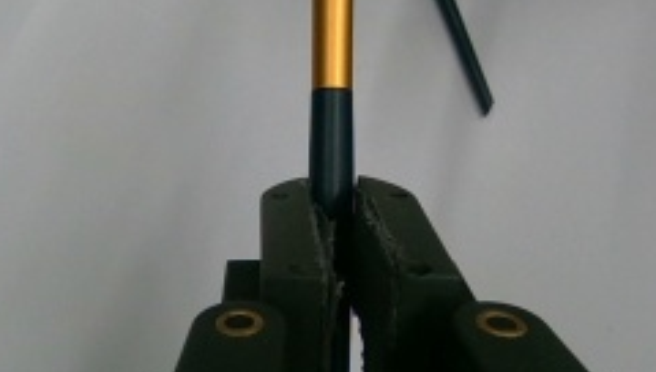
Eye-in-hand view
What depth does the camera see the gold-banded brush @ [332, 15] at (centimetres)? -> 9.0 cm or so.
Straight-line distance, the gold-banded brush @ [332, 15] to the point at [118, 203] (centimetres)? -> Roughly 14.8 cm.
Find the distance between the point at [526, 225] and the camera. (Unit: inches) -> Somewhere near 8.9 in.
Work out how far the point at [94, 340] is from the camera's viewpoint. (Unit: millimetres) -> Roughly 194 mm from the viewpoint.
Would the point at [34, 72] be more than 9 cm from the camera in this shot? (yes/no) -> yes
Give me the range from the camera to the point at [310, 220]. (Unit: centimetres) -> Looks like 9.0 cm.
